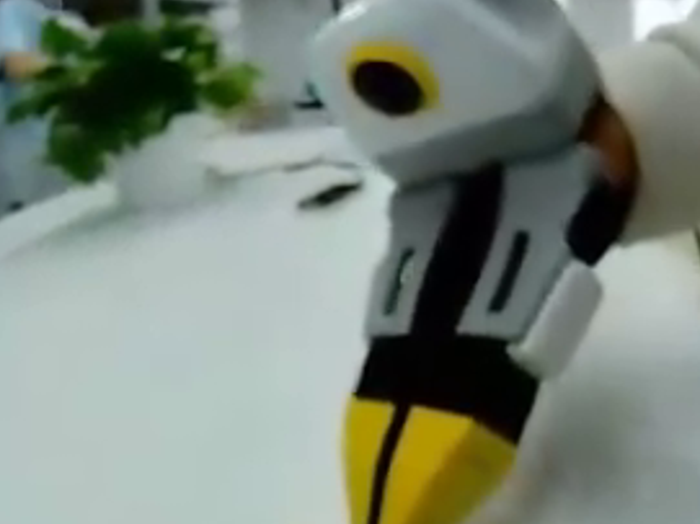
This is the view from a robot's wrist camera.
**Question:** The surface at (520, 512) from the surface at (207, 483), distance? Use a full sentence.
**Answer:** The segment joining the surface at (520, 512) and the surface at (207, 483) has a length of 117 millimeters.

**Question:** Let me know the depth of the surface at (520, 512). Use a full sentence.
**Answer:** In camera coordinates, the surface at (520, 512) has a depth of 163 millimeters.

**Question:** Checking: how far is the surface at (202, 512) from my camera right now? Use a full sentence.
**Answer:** The camera's distance to the surface at (202, 512) comes out to 177 millimeters.

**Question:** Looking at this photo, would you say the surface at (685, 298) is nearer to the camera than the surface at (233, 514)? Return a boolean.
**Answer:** false

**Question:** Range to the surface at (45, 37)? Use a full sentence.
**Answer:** From the lens, the surface at (45, 37) is about 641 millimeters away.

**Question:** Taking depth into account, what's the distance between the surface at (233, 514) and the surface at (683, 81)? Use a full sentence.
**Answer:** A string stretched from the surface at (233, 514) to the surface at (683, 81) would measure 243 millimeters.

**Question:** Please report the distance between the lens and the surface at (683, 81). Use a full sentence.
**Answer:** The camera sees the surface at (683, 81) at a depth of 187 millimeters.

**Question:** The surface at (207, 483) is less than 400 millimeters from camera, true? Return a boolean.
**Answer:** true

